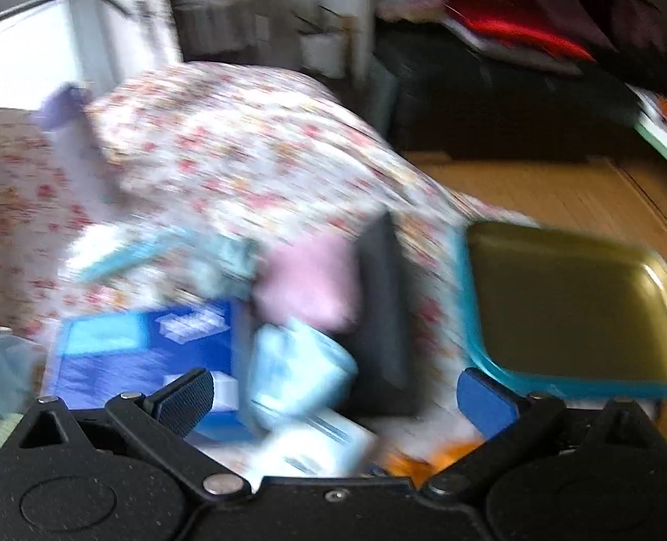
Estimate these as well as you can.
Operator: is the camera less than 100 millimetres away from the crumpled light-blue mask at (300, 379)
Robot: No
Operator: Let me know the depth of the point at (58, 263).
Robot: Maybe 359 millimetres.
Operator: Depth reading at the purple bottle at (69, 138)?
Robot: About 328 millimetres.
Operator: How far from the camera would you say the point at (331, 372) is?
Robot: Around 196 millimetres.
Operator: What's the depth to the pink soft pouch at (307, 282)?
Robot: It's about 270 millimetres away.
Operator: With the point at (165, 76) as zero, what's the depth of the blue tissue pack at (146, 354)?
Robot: Looks like -422 millimetres.
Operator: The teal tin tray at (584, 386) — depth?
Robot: That's 236 millimetres.
